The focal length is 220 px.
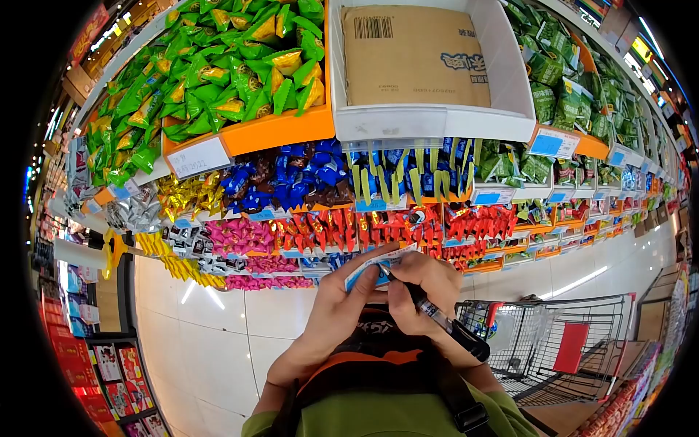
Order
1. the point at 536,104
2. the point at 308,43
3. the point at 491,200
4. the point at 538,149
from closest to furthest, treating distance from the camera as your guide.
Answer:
the point at 308,43 < the point at 536,104 < the point at 538,149 < the point at 491,200

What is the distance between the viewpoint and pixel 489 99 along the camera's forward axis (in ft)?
0.817

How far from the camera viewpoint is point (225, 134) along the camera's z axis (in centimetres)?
18.1

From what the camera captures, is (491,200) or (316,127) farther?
(491,200)

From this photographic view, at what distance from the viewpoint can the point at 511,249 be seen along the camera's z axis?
0.714 metres

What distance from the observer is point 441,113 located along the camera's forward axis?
0.591ft

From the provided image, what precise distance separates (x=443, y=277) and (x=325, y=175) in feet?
0.715

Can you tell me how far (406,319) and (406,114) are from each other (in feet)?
0.597

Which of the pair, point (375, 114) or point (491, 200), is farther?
point (491, 200)

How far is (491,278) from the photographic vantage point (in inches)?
53.82

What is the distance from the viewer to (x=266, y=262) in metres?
0.687

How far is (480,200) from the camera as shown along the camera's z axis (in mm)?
377

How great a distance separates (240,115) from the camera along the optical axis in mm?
168

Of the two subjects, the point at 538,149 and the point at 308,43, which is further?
the point at 538,149

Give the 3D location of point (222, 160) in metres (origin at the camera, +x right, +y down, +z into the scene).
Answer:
(-0.158, -0.062, 0.202)

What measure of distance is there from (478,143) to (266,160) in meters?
0.339

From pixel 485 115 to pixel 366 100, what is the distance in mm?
149

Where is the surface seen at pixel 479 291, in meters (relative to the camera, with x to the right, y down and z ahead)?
(0.780, 0.510, 1.348)

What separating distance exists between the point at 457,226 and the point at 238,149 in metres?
0.482

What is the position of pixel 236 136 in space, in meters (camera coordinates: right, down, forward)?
(-0.129, -0.081, 0.186)

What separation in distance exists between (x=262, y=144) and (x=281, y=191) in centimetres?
14.3

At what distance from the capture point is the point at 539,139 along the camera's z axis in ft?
0.621

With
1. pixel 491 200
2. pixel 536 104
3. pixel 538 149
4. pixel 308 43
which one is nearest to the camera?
pixel 308 43
